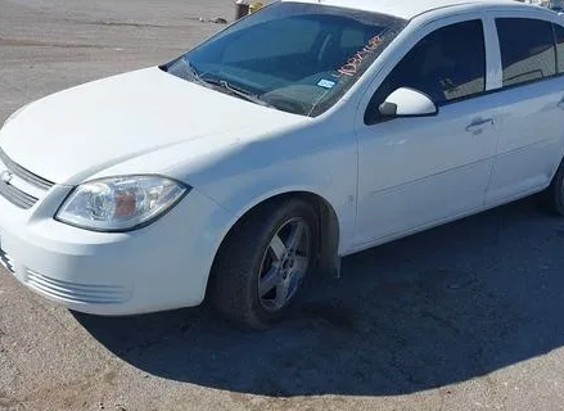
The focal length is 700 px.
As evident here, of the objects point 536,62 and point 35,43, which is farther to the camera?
point 35,43

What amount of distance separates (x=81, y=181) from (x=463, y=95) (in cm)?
245

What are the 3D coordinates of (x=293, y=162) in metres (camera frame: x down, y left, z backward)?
(-0.21, -0.06, -3.43)

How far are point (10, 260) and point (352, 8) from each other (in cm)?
254

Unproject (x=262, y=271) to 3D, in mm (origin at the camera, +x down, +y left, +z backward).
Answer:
(338, 98, -3581)

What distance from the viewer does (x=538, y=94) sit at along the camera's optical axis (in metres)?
4.88

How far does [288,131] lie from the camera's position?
348 cm

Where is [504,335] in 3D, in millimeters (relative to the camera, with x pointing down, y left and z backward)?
(711, -1212, -3791)

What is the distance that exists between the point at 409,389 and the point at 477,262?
1.67 metres

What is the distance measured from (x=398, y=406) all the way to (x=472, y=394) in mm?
385

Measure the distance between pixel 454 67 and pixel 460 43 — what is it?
0.18m

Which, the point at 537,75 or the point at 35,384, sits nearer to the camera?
the point at 35,384

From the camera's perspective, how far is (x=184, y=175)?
3109 mm

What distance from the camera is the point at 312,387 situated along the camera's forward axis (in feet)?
10.6

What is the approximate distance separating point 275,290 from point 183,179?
36.0 inches

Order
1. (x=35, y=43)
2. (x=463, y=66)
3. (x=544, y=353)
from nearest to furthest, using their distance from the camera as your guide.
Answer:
(x=544, y=353), (x=463, y=66), (x=35, y=43)

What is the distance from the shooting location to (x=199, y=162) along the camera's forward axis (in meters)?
3.17

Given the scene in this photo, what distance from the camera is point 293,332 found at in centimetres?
369

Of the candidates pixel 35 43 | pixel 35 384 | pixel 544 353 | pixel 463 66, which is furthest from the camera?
pixel 35 43

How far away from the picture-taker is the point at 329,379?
3.30 metres

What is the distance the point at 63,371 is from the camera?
10.5ft

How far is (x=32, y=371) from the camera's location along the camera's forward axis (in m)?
3.19

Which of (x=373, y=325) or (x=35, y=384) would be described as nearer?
(x=35, y=384)
